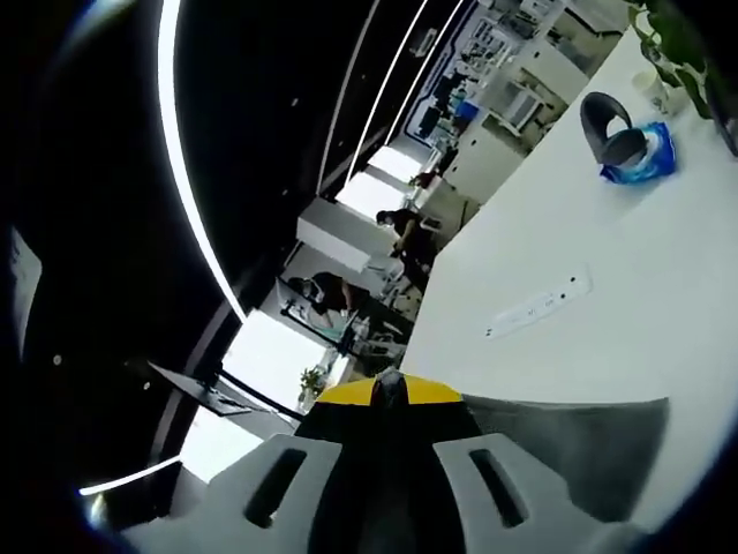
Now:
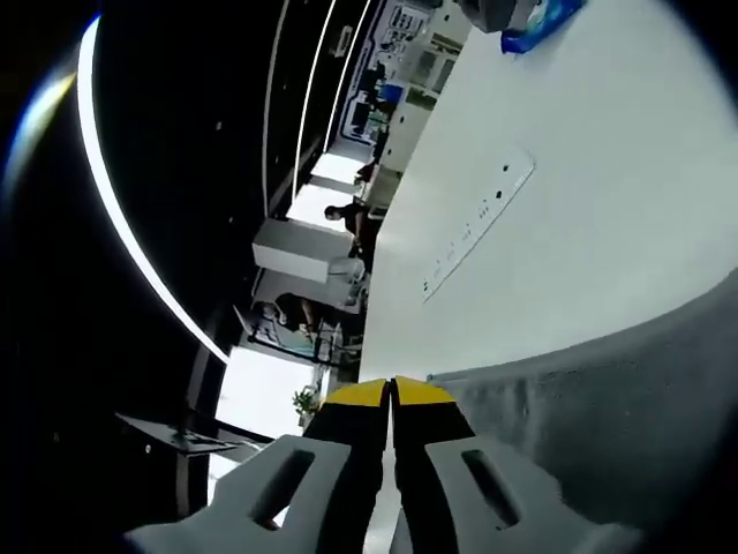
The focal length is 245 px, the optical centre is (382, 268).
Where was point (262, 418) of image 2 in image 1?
[263, 383]
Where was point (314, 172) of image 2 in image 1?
[371, 162]
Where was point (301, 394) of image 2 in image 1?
[310, 371]
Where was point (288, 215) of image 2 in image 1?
[338, 197]
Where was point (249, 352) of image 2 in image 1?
[268, 319]
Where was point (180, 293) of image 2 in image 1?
[218, 249]
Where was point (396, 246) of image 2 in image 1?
[460, 280]
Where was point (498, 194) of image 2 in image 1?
[562, 295]
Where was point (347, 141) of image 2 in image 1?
[410, 139]
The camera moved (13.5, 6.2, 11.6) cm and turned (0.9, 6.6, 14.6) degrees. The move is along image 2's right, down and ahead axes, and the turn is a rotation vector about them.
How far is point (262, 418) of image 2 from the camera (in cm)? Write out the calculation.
Match in image 1: (263, 383)
Lens distortion: too large to triangulate
Depth ≈ 328.8 cm
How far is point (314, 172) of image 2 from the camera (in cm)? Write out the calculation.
Match in image 1: (371, 162)
Lens distortion: too large to triangulate
Depth ≈ 559.8 cm
